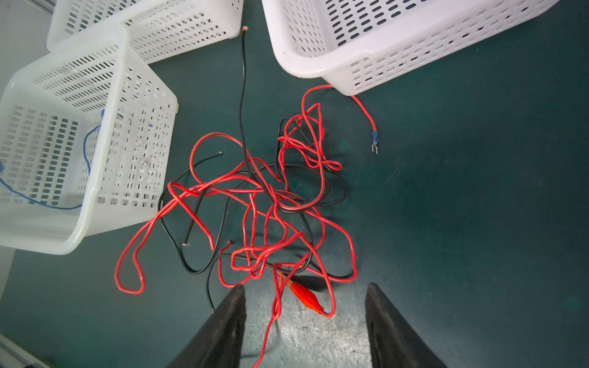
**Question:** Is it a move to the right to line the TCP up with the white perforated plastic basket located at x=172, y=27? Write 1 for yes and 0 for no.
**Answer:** 0

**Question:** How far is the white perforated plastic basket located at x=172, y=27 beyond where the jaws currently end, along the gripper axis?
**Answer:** 11.5 in

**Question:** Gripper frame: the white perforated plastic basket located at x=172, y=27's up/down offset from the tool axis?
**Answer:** Up: 5.3 in

